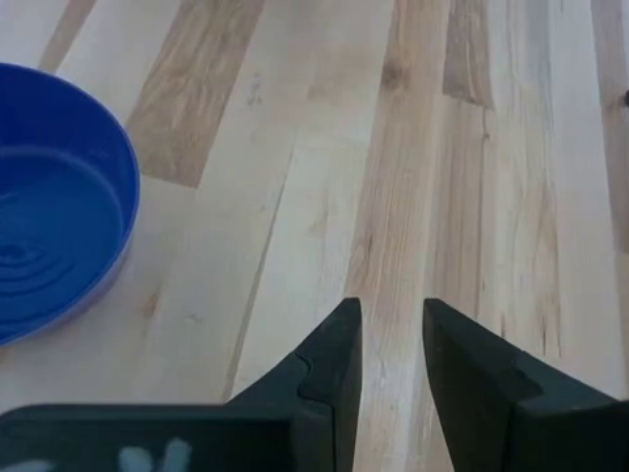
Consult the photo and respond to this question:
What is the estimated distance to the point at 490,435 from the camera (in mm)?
64

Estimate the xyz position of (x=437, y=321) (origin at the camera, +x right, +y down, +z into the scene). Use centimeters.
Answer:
(2.6, 1.8, 8.9)

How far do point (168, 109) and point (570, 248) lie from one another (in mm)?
253

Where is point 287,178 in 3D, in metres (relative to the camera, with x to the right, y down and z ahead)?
(-0.014, -0.031, 0.238)

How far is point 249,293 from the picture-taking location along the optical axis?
211 mm

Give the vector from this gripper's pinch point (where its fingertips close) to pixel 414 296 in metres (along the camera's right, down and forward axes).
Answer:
(0.034, 0.014, 0.117)

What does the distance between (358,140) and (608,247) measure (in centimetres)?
17.7

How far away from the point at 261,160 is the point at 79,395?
13.9cm

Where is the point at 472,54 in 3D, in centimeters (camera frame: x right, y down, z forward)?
(11.5, -13.2, 30.0)

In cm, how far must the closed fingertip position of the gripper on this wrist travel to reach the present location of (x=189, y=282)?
12.8

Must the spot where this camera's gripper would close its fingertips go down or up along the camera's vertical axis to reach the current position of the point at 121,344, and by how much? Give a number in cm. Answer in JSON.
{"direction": "down", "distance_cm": 2.8}

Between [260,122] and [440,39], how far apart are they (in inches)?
6.00

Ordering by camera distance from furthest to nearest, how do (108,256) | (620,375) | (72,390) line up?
(620,375)
(108,256)
(72,390)

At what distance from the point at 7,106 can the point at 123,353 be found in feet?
0.397

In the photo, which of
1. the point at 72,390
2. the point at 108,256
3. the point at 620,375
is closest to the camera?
the point at 72,390

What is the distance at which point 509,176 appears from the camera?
0.266 metres

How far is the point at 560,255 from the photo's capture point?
0.822ft

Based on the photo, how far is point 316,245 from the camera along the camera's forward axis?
226mm

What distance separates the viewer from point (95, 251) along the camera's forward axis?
8.09 inches

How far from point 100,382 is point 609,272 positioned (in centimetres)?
28.8

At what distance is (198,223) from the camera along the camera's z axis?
0.220 metres

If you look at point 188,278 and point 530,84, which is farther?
point 530,84

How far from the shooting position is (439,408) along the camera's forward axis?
89mm

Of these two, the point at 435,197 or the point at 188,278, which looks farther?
the point at 435,197

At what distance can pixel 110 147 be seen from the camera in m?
0.198

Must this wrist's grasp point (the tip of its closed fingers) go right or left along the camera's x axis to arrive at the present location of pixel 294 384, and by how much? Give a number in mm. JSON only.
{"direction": "left", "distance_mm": 23}

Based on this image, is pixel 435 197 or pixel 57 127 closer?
pixel 57 127
